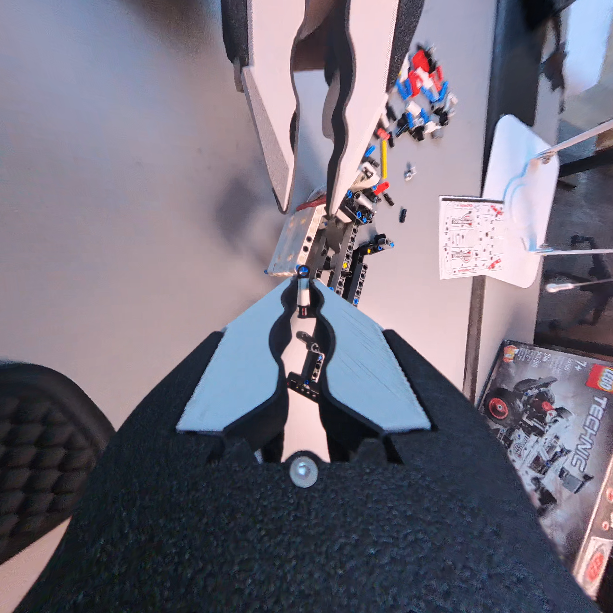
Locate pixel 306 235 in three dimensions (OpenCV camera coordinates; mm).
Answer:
(0, -51, 182)

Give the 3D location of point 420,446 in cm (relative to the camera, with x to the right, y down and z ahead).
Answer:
(2.7, 3.3, 6.0)

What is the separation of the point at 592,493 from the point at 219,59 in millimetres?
566

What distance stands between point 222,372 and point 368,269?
249mm

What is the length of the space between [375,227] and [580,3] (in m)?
1.273

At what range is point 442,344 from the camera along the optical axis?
0.360 meters

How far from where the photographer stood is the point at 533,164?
15.33 inches

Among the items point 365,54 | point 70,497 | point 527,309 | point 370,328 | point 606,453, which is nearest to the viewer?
point 370,328

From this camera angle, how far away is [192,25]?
0.676ft

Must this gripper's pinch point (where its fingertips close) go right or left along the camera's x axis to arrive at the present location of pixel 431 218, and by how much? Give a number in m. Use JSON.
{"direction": "right", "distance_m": 0.160}

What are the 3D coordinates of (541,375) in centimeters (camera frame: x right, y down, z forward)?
(32.5, 9.6, 35.6)

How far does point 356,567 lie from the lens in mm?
40

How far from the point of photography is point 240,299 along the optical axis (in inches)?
9.55

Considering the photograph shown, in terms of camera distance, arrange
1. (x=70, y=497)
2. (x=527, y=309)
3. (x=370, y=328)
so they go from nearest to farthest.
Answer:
(x=370, y=328)
(x=70, y=497)
(x=527, y=309)

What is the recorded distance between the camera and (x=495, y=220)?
14.56 inches

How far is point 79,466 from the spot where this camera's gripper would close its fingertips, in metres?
0.215

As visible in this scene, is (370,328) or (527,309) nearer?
(370,328)

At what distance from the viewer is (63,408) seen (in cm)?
18.3

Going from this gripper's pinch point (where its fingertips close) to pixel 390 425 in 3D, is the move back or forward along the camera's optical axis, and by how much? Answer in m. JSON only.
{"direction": "back", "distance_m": 0.088}

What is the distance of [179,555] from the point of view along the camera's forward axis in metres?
0.041

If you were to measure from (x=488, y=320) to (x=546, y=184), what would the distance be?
0.239 metres

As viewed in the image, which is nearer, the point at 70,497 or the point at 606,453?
the point at 70,497

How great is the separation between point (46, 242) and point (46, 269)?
2.0cm

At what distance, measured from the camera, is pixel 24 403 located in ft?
0.567

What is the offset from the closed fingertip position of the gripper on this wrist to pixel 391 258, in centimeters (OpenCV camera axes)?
(10.2, -4.3, 15.7)

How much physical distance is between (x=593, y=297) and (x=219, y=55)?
95.46 inches

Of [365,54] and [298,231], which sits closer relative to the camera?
[365,54]
